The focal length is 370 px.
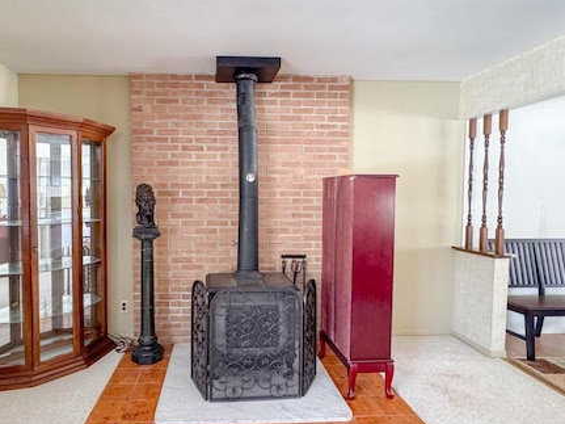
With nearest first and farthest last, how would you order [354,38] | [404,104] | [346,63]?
[354,38]
[346,63]
[404,104]

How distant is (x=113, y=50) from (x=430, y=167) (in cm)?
291

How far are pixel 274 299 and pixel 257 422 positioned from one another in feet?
2.36

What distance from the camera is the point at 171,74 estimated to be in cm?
309

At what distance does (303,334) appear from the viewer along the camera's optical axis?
2499 mm

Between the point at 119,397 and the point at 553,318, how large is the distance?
13.5ft

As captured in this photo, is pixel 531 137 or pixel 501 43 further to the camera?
pixel 531 137

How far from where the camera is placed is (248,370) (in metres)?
2.48

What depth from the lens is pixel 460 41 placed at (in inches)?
106

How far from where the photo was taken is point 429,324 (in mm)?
3761

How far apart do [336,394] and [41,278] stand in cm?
218

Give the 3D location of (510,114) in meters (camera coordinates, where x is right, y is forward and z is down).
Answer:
(2.15, 3.93, -0.94)

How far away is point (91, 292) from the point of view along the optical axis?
2862mm

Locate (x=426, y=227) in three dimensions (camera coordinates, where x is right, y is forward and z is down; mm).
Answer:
(1308, 3709, 144)

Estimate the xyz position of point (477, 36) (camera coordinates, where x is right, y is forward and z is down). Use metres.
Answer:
(1.23, 2.60, -1.14)

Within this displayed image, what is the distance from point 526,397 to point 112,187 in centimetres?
342

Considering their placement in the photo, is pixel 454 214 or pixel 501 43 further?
pixel 454 214

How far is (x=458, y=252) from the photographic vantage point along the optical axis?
371cm

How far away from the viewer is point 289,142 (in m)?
3.30

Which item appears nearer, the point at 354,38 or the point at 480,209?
the point at 354,38

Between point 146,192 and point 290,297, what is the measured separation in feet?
4.32

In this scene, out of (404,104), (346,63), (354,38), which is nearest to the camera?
(354,38)

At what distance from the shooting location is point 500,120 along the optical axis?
3.34 meters
